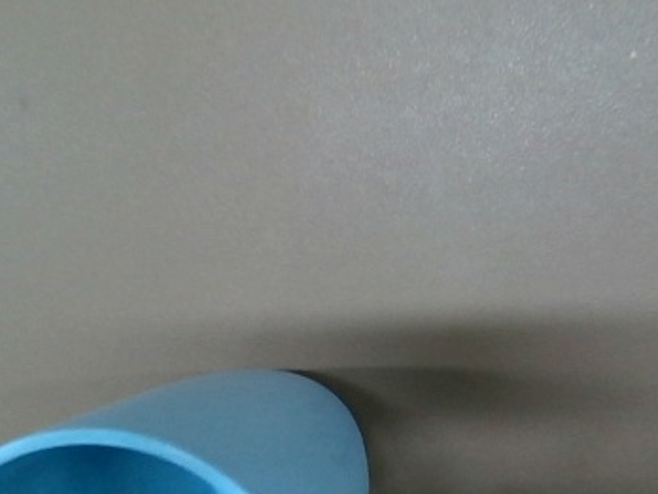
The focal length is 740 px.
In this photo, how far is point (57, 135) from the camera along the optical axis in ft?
0.750

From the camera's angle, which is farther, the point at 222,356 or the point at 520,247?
the point at 222,356

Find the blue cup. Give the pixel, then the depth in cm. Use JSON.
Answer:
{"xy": [233, 474], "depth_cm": 13.1}

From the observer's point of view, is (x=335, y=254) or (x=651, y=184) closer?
(x=651, y=184)

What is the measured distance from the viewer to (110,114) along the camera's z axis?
224 millimetres

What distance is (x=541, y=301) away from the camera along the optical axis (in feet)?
0.659

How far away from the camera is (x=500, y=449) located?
20.7 centimetres

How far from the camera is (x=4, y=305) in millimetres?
238

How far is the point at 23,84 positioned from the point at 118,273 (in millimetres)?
61

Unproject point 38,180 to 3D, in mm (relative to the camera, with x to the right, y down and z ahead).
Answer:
(-84, -19, 231)

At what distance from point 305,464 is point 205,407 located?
2.5 centimetres

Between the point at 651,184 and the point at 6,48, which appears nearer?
the point at 651,184

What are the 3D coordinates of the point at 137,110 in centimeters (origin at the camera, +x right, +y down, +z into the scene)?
(-5.4, -3.9, 22.3)

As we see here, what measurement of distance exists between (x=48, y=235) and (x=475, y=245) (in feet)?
0.417

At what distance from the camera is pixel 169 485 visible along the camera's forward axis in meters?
0.210

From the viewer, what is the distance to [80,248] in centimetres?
23.0

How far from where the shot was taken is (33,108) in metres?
0.230

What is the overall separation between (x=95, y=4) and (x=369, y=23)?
3.12 inches
